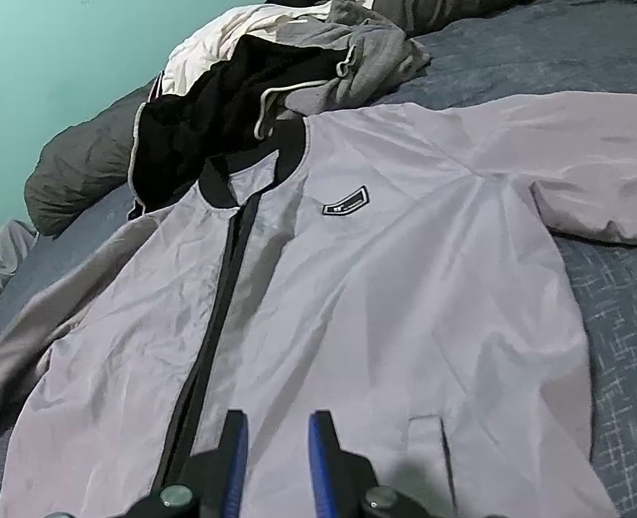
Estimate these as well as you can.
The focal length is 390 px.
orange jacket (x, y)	Not in the image.
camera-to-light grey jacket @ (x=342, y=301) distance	0.237 metres.
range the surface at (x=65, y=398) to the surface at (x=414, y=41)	0.688 metres.
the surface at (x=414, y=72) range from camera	0.537 metres.
